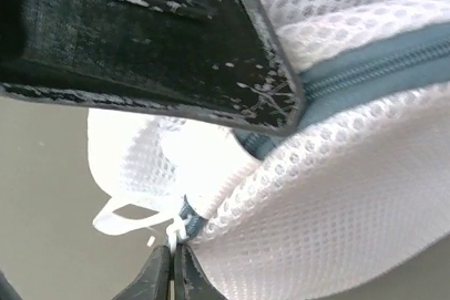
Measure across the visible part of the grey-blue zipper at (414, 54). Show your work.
Physical span ≈ 1.3 cm
Opposite edges: (408, 32), (422, 85)
Span in pixels = sqrt((422 - 408)^2 + (85 - 32)^2) = 55 px
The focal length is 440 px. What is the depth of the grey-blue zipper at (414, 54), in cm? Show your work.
Distance from the camera = focal length * physical span / span in pixels = 440 * 1.3 / 55 = 10.4 cm
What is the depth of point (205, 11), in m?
0.095
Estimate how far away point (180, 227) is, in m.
0.135
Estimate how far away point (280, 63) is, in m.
0.104
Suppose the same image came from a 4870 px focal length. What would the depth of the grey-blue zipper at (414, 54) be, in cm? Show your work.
Distance from the camera = focal length * physical span / span in pixels = 4870 * 1.3 / 55 = 115.1 cm
